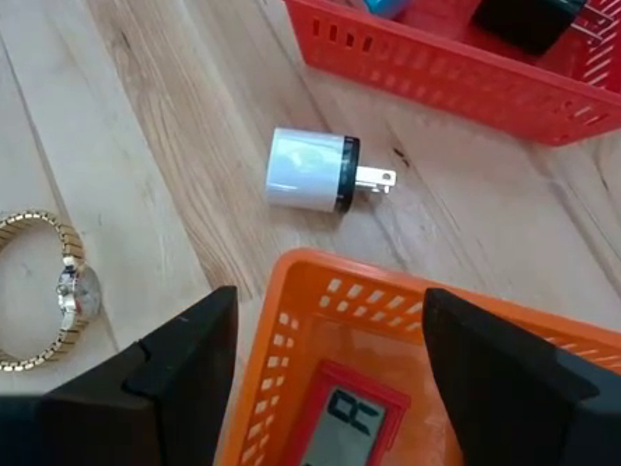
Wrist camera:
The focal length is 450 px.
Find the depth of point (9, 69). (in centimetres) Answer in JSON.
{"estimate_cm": 20.6}
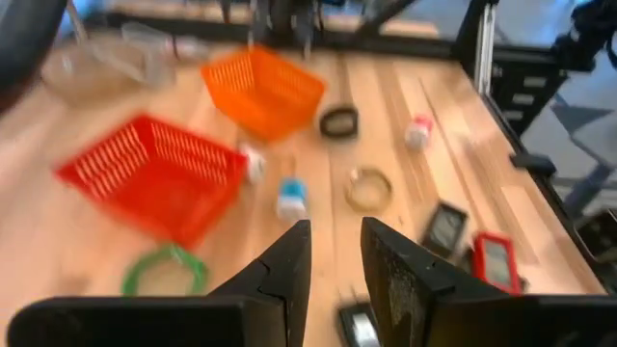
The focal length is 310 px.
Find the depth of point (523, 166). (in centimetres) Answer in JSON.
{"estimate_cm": 42.6}
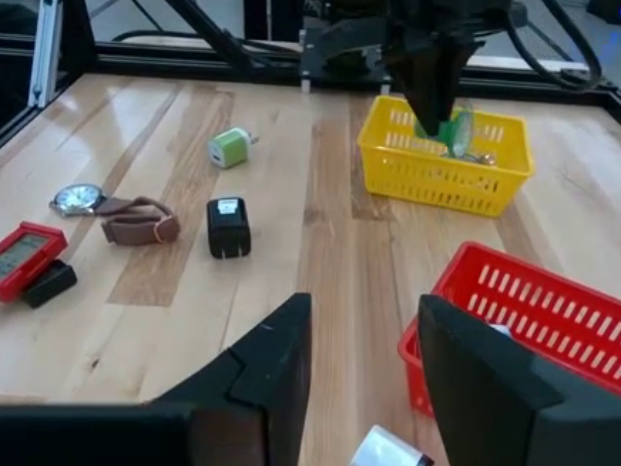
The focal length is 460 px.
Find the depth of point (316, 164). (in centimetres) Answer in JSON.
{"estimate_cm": 48.4}
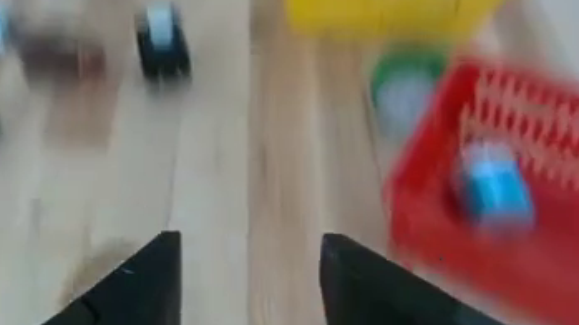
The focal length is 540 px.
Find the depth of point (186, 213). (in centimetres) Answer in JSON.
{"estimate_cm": 30.2}
